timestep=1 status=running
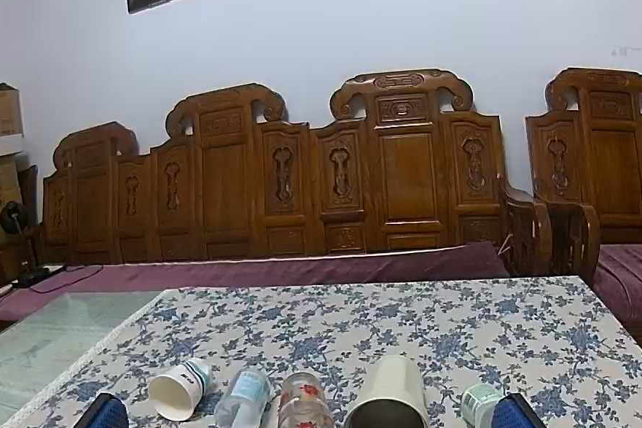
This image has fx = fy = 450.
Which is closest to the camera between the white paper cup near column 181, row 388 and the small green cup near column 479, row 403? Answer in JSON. {"answer": "small green cup"}
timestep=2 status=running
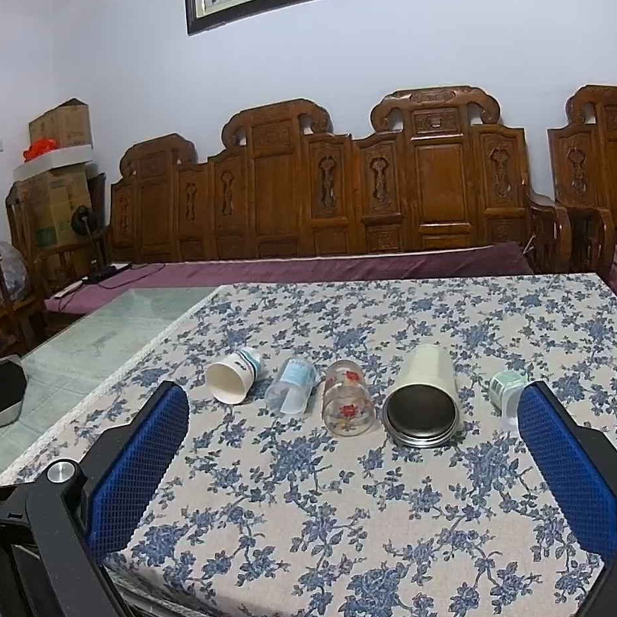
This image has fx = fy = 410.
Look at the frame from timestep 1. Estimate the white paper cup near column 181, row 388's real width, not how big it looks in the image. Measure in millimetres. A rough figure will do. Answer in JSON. {"answer_mm": 65}
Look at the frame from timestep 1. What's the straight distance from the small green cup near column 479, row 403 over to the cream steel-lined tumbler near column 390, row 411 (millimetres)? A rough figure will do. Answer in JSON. {"answer_mm": 108}
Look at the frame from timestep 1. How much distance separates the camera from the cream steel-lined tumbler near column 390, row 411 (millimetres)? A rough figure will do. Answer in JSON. {"answer_mm": 444}
